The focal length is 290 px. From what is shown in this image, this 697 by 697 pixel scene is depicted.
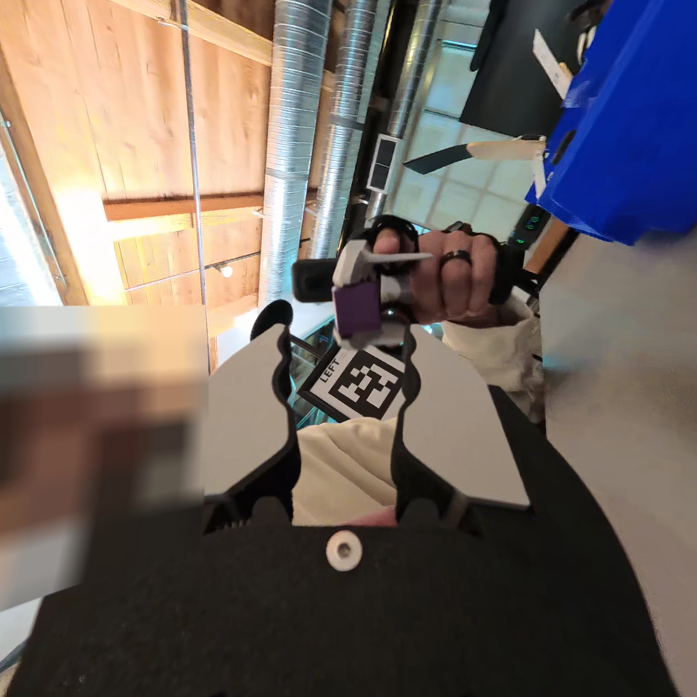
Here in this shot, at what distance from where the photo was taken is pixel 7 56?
4.393 ft

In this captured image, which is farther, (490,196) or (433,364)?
(490,196)

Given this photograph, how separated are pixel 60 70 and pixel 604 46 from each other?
2260mm

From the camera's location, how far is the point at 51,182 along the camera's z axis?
151.7 centimetres

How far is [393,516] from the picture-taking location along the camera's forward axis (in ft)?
1.032

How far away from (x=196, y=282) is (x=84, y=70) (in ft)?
5.629

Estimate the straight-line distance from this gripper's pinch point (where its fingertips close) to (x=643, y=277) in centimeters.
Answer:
28.8

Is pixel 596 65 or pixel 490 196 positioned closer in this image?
pixel 596 65

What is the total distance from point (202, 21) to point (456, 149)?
212.7 cm

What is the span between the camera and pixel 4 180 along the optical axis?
1.197 meters

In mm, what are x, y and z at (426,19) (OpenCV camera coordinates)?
(891, -3767, 3348)

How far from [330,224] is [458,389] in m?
3.889

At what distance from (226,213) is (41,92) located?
1452 millimetres

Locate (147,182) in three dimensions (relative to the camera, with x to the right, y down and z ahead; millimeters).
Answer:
(-1596, -1325, 2327)

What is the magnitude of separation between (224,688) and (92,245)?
2444mm

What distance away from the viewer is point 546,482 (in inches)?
2.52

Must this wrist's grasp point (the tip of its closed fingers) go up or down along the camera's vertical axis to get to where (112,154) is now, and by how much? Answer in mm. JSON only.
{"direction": "up", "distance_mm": 1354}

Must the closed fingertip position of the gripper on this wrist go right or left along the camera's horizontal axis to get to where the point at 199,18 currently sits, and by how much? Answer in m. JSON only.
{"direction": "left", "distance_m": 0.967}

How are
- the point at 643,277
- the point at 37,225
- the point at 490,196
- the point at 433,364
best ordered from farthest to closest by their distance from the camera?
1. the point at 490,196
2. the point at 37,225
3. the point at 643,277
4. the point at 433,364

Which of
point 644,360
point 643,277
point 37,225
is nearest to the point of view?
point 644,360

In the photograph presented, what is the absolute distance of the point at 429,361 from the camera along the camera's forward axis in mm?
102

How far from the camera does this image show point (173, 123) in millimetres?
2289

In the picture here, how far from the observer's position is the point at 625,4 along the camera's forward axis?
0.517 metres

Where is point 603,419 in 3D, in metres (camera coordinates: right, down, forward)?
(0.180, 0.050, 0.207)

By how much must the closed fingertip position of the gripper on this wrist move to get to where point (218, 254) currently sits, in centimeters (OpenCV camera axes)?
(-144.4, -103.9, 311.3)

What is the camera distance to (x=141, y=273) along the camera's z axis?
103.45 inches
